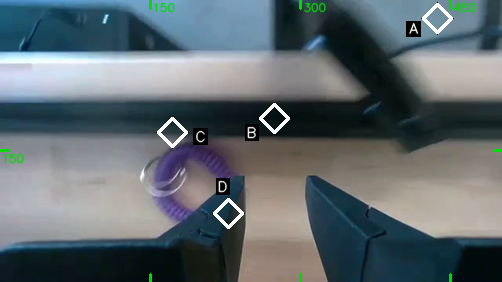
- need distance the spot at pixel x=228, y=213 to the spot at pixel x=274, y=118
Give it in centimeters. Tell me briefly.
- Straight line: 7.3 centimetres.
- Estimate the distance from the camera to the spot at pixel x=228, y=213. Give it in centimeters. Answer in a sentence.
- I'd say 6.9 centimetres.
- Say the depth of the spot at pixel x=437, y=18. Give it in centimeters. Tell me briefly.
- 13.1 centimetres or so.
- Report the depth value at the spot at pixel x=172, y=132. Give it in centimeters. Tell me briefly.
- Around 14.4 centimetres.
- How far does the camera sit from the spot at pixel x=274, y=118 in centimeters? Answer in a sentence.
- The camera is 13.3 centimetres from the spot at pixel x=274, y=118.
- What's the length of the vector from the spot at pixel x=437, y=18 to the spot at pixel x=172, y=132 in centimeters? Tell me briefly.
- Roughly 15.5 centimetres.
